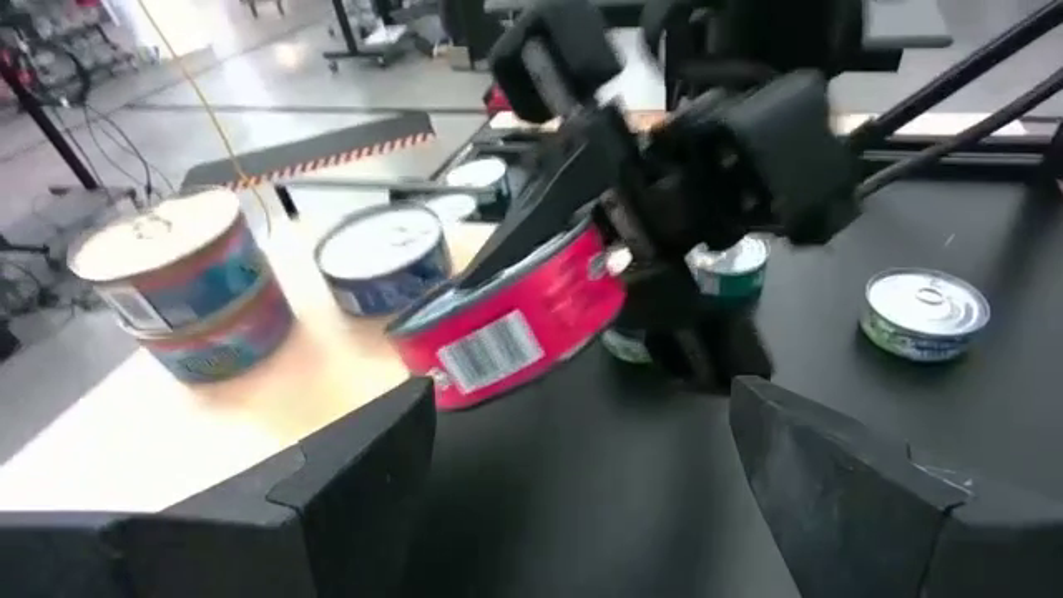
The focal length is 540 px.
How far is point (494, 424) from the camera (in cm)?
44.7
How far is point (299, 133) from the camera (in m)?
3.315
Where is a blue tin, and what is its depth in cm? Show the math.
Location: (382, 254)
Endpoints: (331, 285), (443, 229)
Apparent size = sqrt((443 - 331)^2 + (285 - 229)^2) = 125 px
Real size: about 7.8 cm
Distance from the camera = focal length * real size / apparent size = 540 * 7.8 / 125 = 33.7 cm
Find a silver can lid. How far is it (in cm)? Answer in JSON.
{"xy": [927, 301], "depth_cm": 44.0}
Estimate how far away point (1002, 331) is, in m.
0.446
